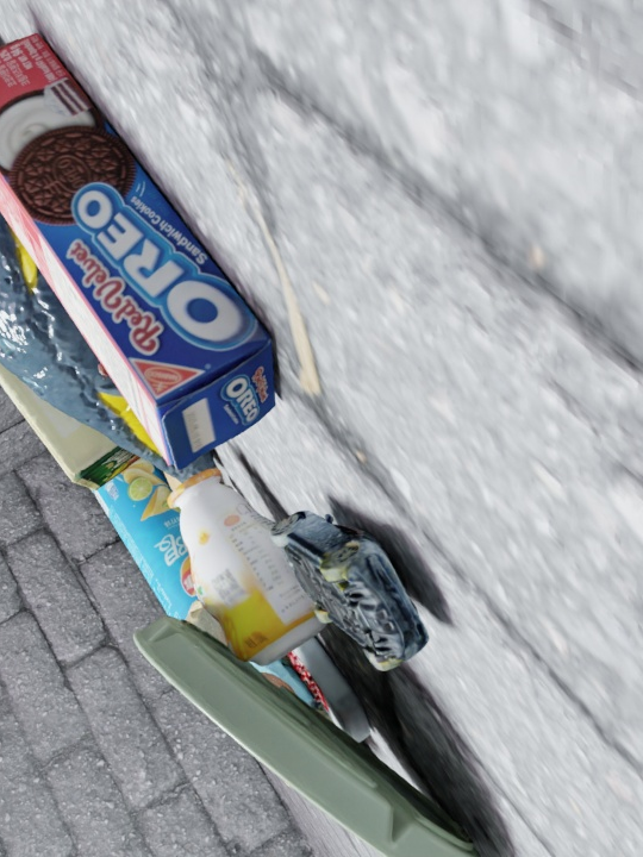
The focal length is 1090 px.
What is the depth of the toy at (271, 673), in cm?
77.2
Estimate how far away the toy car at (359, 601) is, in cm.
44.4
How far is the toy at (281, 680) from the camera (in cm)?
94.0
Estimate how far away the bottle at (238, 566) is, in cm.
60.8
